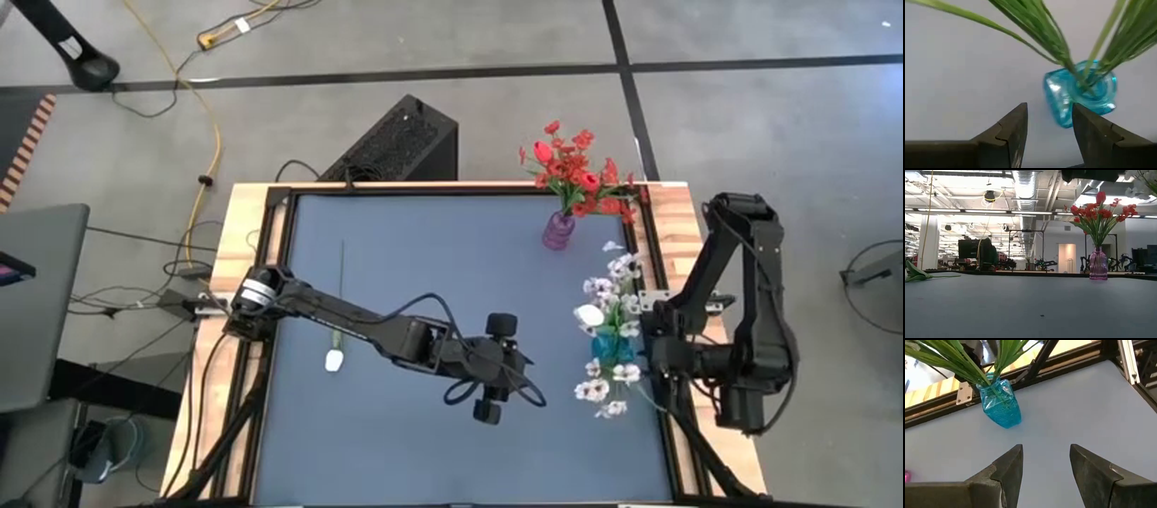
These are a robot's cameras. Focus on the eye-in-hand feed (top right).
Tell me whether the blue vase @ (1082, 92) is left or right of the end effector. right
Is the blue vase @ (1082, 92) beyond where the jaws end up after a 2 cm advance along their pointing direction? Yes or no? yes
